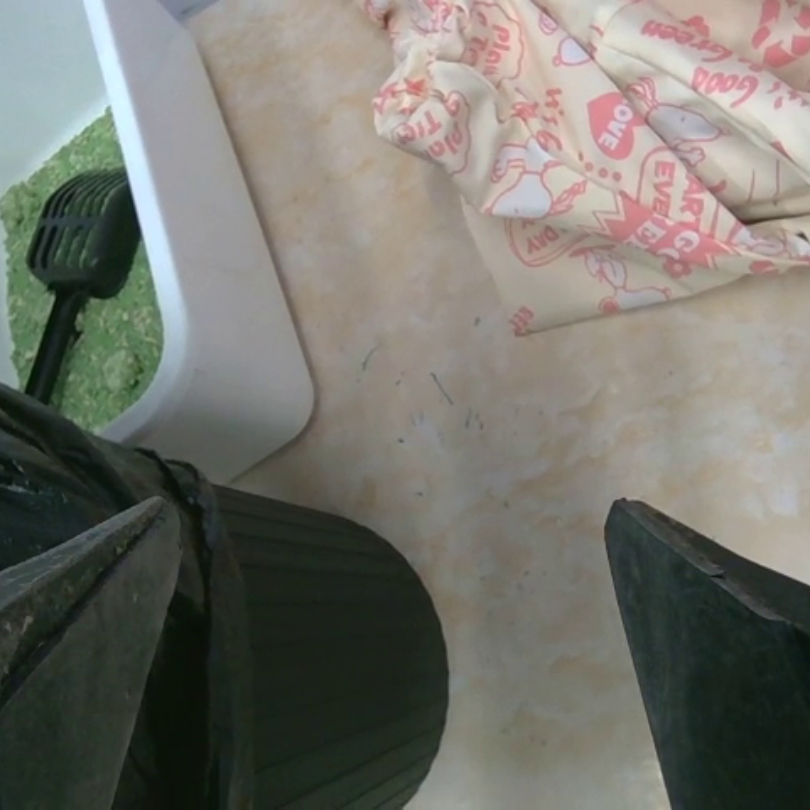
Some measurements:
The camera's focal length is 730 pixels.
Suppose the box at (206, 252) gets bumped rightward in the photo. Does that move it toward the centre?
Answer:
Yes
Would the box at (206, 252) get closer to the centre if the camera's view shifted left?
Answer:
Yes
